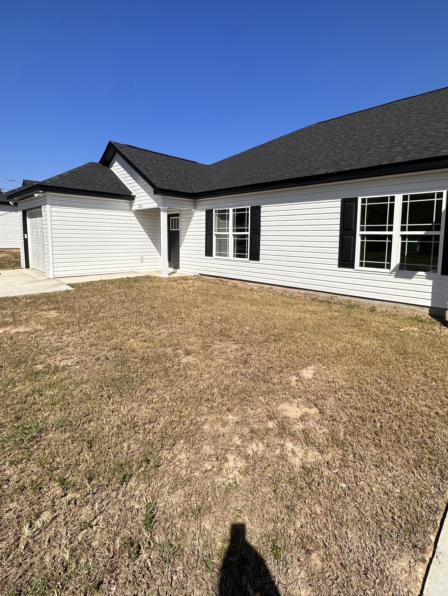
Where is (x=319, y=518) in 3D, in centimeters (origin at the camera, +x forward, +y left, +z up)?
(209, -63, -139)

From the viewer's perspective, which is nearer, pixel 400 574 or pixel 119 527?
pixel 400 574

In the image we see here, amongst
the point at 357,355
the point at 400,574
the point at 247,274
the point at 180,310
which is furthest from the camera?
the point at 247,274

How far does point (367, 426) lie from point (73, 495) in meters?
2.47

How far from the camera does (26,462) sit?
2695 millimetres

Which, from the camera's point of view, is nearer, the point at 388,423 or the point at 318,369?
the point at 388,423

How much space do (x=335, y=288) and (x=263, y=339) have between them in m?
3.79

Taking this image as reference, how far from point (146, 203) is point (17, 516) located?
38.2 feet

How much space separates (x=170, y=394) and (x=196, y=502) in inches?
58.4

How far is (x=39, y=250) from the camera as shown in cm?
1323

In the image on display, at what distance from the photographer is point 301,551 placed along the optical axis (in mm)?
1901

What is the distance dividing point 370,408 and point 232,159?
13.0 meters

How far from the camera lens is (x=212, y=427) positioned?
304cm

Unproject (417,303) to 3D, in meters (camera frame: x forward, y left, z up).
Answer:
(6.69, -4.40, -0.10)

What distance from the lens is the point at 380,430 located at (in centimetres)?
291

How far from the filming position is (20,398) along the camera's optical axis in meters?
3.66

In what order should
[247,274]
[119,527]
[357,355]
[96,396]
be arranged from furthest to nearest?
1. [247,274]
2. [357,355]
3. [96,396]
4. [119,527]

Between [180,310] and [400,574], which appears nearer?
[400,574]

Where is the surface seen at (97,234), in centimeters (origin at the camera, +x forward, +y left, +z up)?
(1263, 497, 263)

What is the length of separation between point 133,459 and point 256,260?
26.6 feet

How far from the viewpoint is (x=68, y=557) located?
6.45 ft

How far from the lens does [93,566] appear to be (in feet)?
6.24

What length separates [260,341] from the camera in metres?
5.27
